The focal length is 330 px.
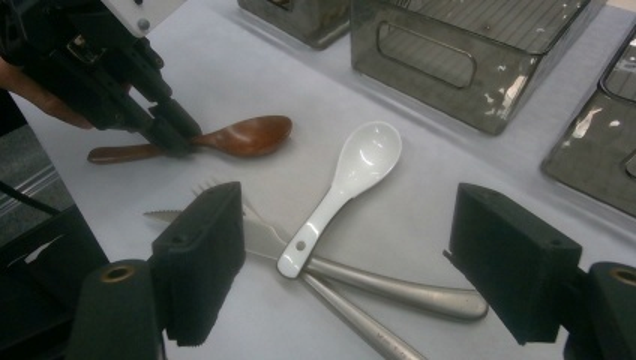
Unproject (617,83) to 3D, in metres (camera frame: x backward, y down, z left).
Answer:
(-0.273, -0.082, -0.252)

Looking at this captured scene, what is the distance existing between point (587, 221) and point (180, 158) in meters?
0.305

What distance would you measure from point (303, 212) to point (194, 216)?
6.40 inches

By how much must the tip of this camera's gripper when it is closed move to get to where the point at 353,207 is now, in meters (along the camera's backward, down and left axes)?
(-0.124, 0.013, -0.017)

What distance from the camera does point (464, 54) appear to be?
0.223 m

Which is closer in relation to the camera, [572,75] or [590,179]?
[590,179]

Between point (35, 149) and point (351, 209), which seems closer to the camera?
point (351, 209)

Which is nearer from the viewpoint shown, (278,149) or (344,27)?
(278,149)

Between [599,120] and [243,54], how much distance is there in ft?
1.015

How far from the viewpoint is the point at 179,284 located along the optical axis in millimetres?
66

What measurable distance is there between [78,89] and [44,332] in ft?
0.561

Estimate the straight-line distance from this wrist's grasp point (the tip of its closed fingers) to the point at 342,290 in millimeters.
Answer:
110

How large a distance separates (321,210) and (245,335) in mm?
89

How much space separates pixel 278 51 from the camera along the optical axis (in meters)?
0.347

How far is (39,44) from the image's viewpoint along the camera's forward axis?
0.577 ft

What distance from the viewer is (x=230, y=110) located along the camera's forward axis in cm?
30.6

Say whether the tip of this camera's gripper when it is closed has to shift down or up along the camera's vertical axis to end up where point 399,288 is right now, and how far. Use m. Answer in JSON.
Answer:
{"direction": "down", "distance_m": 0.058}

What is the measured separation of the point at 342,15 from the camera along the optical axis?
0.335m

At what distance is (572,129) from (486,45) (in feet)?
0.246

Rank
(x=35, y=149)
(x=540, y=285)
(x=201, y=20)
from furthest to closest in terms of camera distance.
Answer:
(x=35, y=149) > (x=201, y=20) > (x=540, y=285)

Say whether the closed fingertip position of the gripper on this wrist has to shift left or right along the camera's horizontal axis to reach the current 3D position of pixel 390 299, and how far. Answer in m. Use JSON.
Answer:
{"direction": "right", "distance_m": 0.035}

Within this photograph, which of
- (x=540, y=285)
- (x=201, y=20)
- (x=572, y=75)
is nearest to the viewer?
(x=540, y=285)

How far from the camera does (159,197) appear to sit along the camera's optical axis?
0.848 ft

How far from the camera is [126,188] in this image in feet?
0.876

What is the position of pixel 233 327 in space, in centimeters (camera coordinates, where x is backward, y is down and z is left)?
(-19.9, 9.1, 5.2)

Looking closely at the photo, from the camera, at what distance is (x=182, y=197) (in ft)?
0.841

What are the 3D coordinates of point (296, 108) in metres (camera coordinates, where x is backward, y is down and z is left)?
(-0.298, -0.065, 0.020)
